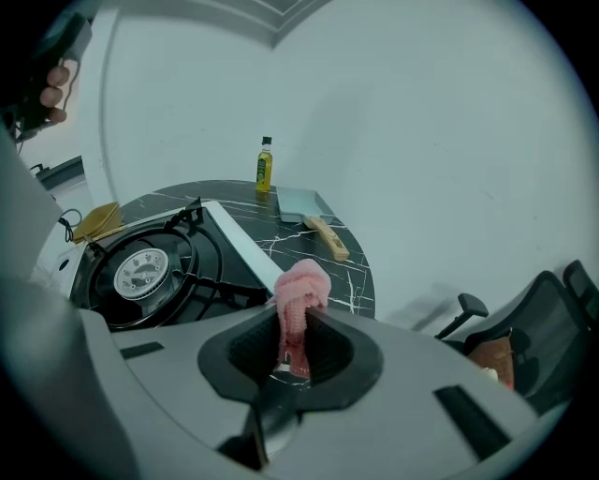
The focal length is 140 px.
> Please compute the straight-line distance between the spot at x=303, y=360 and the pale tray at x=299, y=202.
approximately 0.477 metres
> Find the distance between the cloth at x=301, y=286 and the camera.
approximately 0.090 metres
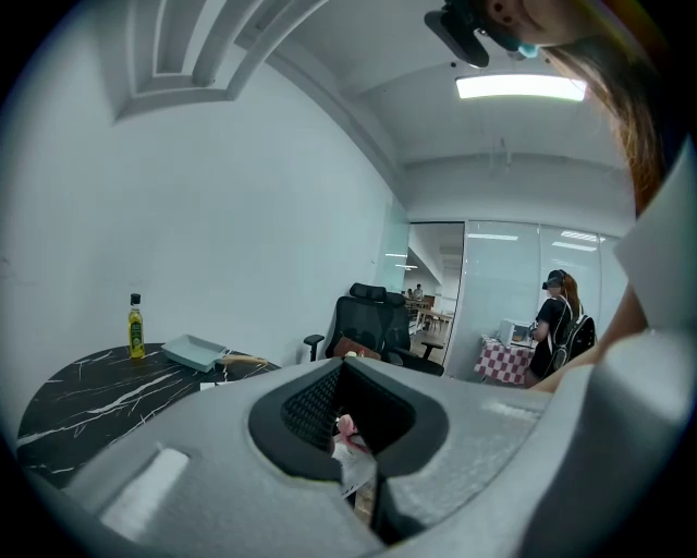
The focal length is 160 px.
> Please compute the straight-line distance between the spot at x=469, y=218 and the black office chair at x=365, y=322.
approximately 2.281 metres
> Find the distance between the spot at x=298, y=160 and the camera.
approximately 1.028 metres
